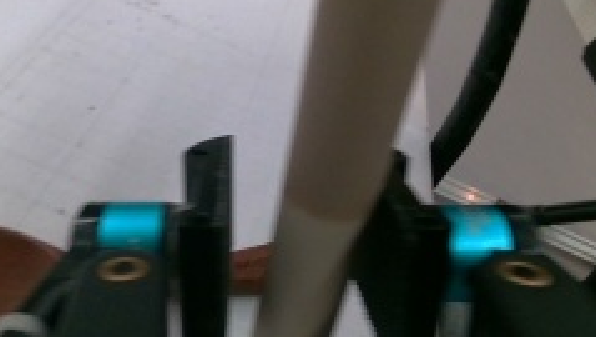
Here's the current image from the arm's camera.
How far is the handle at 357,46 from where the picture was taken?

It's about 2.8 in away.

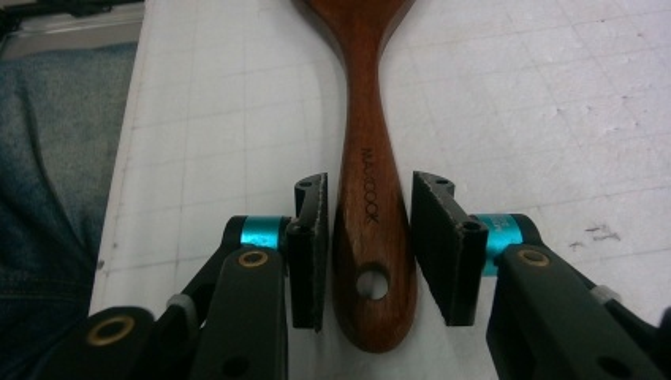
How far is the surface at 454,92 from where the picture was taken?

It's about 5.3 in away.

